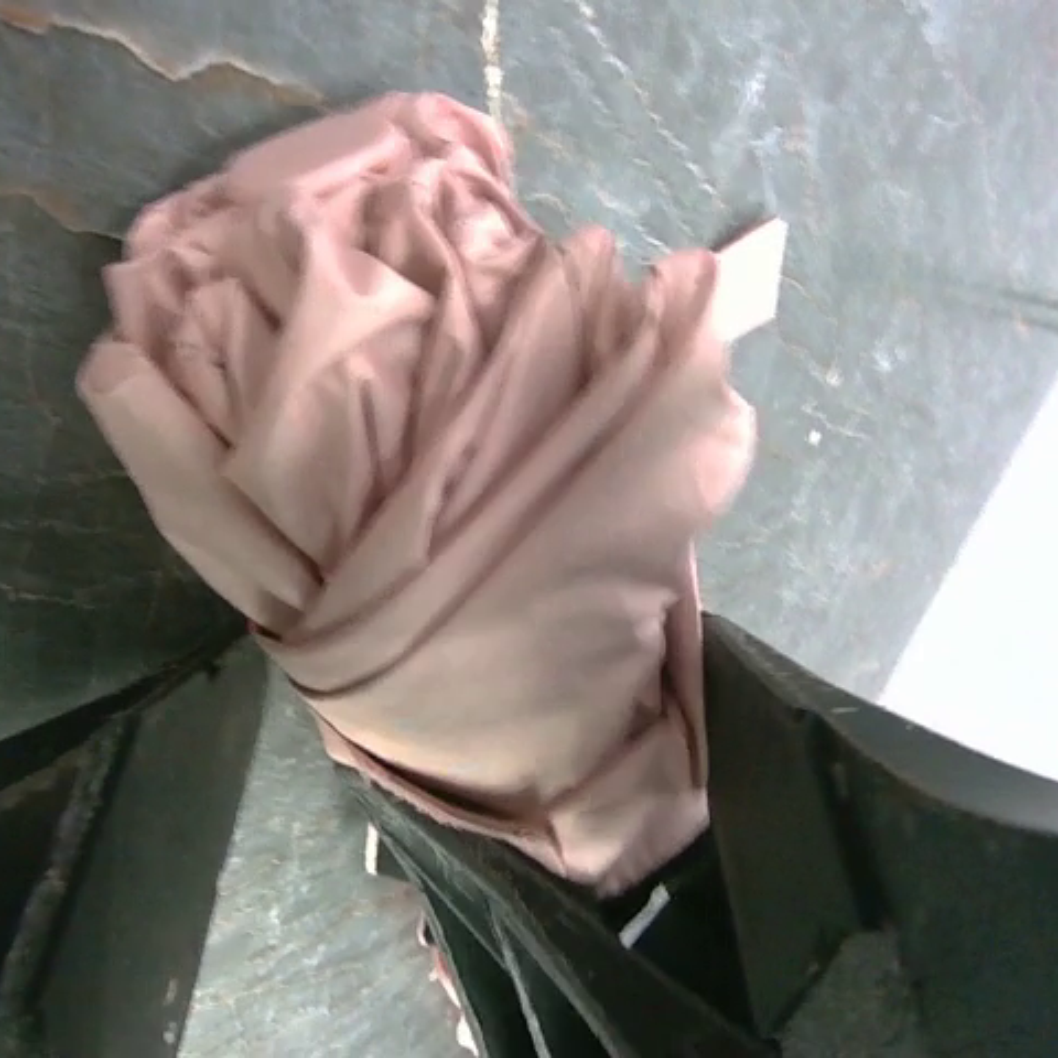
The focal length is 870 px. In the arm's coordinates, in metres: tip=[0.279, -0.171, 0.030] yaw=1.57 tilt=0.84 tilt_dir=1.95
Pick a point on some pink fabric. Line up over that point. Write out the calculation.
Pink fabric: pixel (444, 446)
Where the gripper would land: (466, 645)
Offset right in the image ≈ -0.017 m
Offset up in the image ≈ 0.050 m
Image right, in the arm's axes = (cos(yaw), sin(yaw)) = (cos(1.57), sin(1.57)) = (0.001, 1.000)
Image up, in the arm's axes = (-sin(yaw), cos(yaw)) = (-1.000, 0.001)
Move = offset right × image right + offset up × image up = -0.017 × (0.001, 1.000) + 0.050 × (-1.000, 0.001) = (-0.050, -0.017) m
Target = tip + move = (0.279, -0.171) + (-0.050, -0.017) = (0.229, -0.188) m
Distance to move = √((-0.050)² + (-0.017)²) = 0.053 m
Lined up before the move (within 0.02 m)? 0.053 ≥ 0.02, so no
